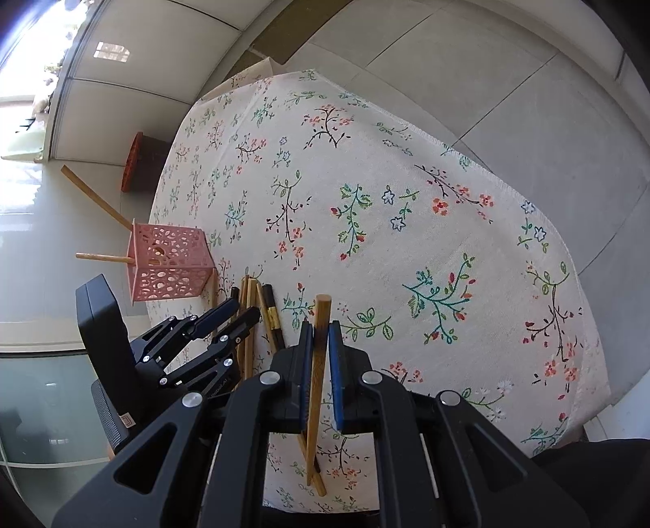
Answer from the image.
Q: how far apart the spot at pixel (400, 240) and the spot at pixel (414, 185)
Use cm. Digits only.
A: 3.6
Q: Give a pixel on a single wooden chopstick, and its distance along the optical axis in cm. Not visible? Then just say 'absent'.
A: (319, 365), 12.6 cm
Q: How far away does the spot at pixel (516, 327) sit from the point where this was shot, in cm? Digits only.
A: 10.5
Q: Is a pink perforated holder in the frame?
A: Yes.
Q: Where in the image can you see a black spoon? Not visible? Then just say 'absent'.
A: absent
